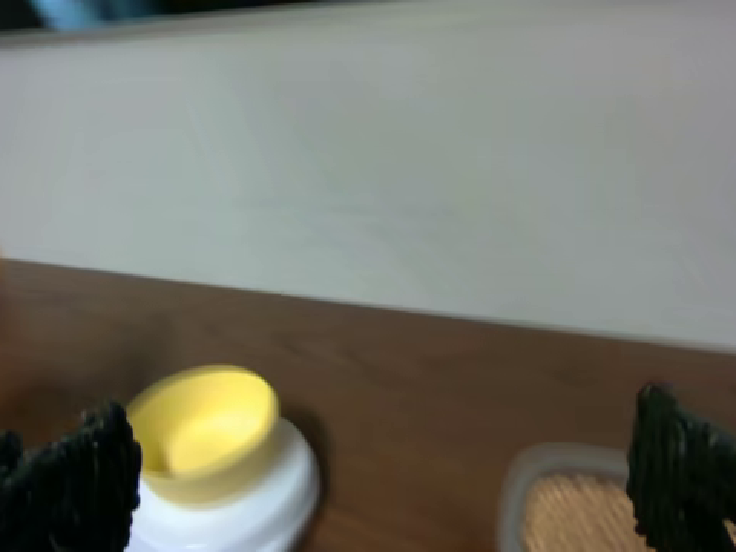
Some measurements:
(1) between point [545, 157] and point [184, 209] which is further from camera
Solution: point [184, 209]
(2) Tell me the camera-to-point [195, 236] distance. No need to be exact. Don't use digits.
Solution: seventy-six centimetres
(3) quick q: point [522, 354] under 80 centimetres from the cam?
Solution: yes
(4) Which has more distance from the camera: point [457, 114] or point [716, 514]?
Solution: point [457, 114]
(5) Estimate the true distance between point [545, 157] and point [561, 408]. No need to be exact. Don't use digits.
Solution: twenty-six centimetres
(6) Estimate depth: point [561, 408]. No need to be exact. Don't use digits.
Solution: forty-eight centimetres
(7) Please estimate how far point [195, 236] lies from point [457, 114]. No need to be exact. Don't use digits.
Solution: forty-three centimetres
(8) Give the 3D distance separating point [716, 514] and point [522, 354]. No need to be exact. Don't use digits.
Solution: fifty-one centimetres
